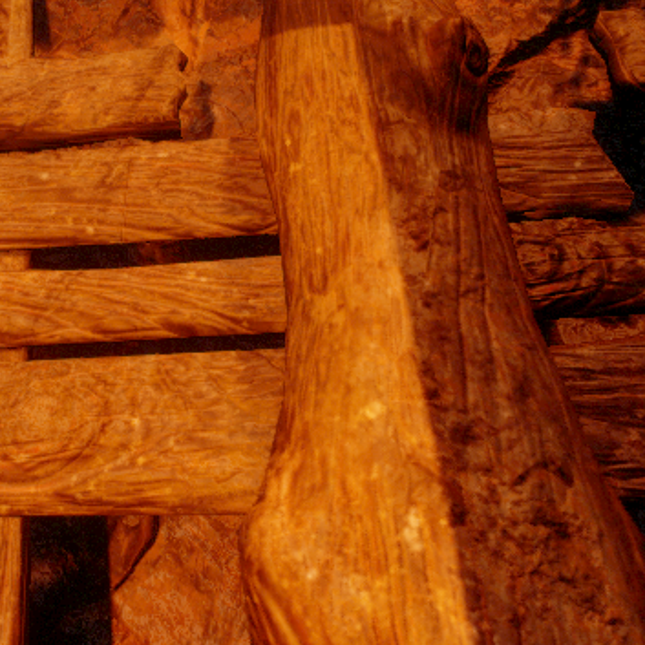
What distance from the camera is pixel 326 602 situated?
0.61 meters

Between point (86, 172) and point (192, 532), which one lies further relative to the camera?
point (192, 532)

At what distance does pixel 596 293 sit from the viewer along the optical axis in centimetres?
107

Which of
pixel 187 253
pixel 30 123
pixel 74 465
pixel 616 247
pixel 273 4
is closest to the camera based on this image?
pixel 74 465

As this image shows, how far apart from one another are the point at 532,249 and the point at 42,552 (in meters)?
1.30

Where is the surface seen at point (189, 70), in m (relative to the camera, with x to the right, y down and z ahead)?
(-0.41, -0.77, 1.67)

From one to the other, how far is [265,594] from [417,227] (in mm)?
470

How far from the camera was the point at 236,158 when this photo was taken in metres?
1.17

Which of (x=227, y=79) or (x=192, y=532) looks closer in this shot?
(x=192, y=532)

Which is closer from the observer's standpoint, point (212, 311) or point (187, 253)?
point (212, 311)

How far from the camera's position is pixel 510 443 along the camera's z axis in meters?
0.68

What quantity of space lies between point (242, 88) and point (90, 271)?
83 centimetres

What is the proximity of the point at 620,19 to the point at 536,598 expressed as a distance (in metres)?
1.31

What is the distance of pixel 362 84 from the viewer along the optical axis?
90cm

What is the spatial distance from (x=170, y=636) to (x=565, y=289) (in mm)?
1045

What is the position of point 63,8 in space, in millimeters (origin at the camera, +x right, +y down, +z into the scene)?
(-846, -1033, 1695)

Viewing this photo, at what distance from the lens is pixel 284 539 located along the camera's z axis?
0.64 meters

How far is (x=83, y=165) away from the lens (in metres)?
1.16

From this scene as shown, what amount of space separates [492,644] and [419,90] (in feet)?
2.27

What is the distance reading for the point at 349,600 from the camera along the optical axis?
0.61 m

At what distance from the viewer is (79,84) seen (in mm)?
1239

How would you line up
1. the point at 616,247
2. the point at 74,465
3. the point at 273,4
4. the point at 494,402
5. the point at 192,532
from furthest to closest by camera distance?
the point at 192,532, the point at 616,247, the point at 273,4, the point at 74,465, the point at 494,402

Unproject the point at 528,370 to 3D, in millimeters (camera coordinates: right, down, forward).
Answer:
(228, 47, 734)
